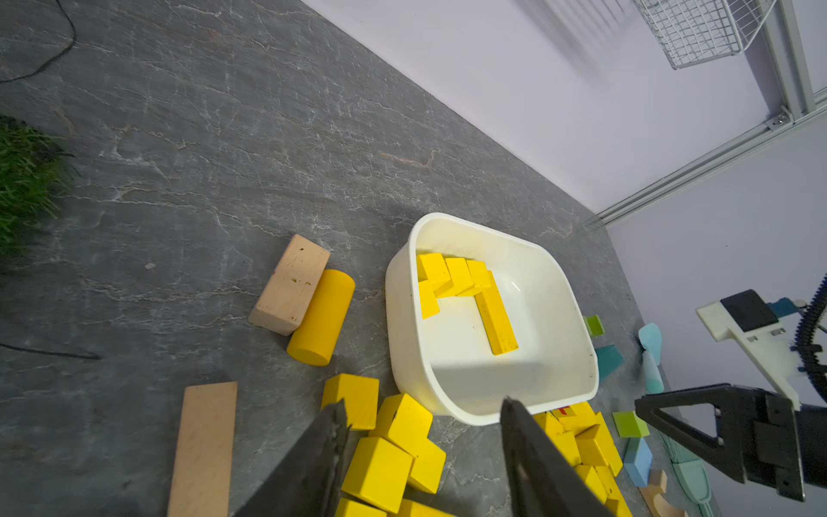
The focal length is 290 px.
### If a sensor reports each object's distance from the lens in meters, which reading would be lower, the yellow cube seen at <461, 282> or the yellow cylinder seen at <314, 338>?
the yellow cylinder

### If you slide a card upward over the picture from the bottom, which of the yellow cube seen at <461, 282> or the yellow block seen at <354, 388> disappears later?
the yellow cube

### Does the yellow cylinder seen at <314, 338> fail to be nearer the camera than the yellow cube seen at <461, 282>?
no

